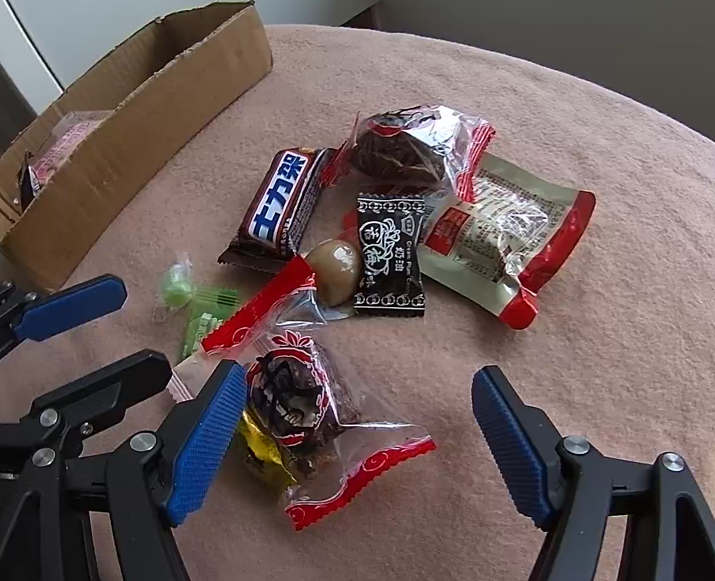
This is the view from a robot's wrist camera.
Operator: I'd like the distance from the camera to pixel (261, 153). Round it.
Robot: Somewhere near 8 inches.
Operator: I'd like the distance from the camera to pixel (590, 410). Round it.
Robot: Somewhere near 5 inches.
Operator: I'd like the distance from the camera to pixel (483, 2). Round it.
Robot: Somewhere near 19 inches.
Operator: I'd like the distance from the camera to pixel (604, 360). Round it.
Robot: Somewhere near 5 inches.
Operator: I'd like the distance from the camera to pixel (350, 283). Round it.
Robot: Somewhere near 6 inches.
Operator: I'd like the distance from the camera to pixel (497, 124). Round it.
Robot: Somewhere near 8 inches.
